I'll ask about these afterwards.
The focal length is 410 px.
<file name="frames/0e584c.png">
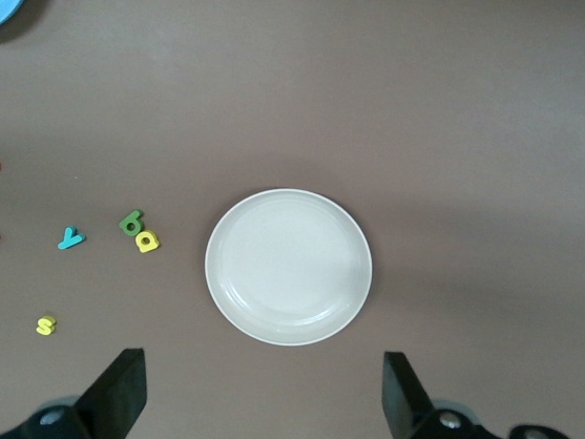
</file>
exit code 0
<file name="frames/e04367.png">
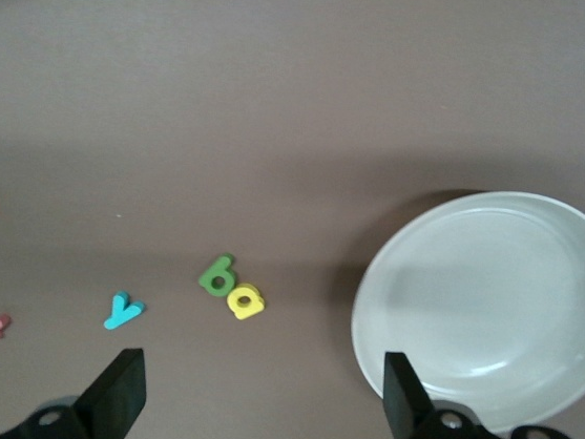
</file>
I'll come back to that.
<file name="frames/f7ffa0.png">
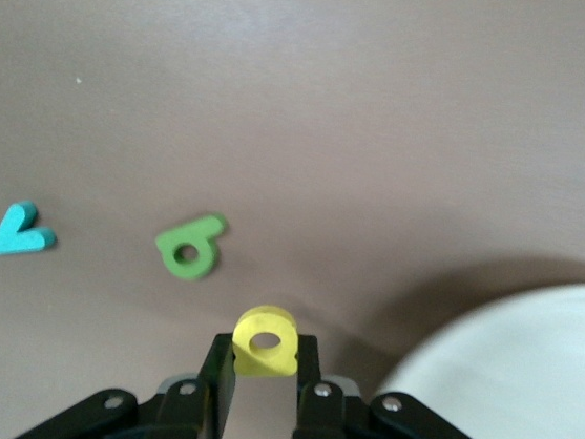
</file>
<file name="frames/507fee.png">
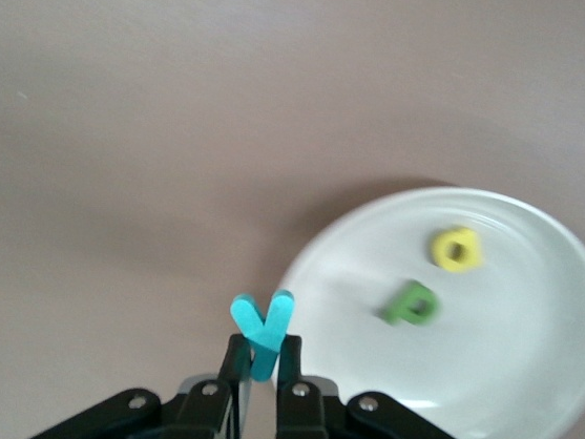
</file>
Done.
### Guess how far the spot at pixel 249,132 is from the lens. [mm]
238 millimeters

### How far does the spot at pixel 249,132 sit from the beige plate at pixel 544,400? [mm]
253 millimeters

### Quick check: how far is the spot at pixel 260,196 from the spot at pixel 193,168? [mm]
44 millimeters

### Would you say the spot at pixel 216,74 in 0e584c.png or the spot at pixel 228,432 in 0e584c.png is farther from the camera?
The spot at pixel 228,432 in 0e584c.png

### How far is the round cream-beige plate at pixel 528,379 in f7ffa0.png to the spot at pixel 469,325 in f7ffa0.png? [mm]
55 millimeters

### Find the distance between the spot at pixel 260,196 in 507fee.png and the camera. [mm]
248 millimeters

